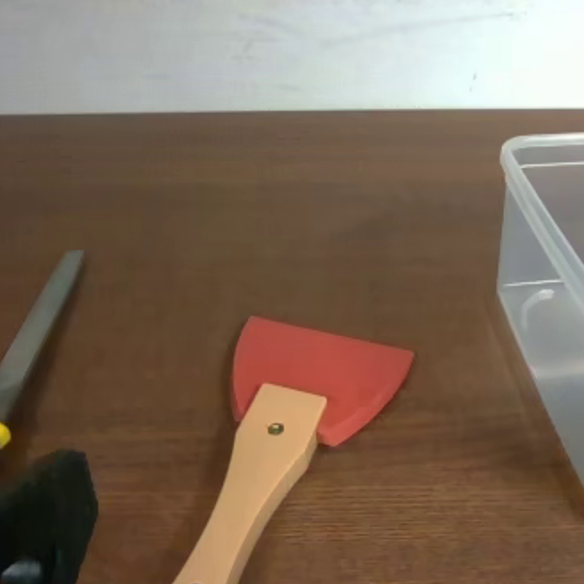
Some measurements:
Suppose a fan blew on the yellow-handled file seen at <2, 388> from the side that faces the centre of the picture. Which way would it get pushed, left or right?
Left.
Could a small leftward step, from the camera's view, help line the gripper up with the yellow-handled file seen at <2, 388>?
Yes.
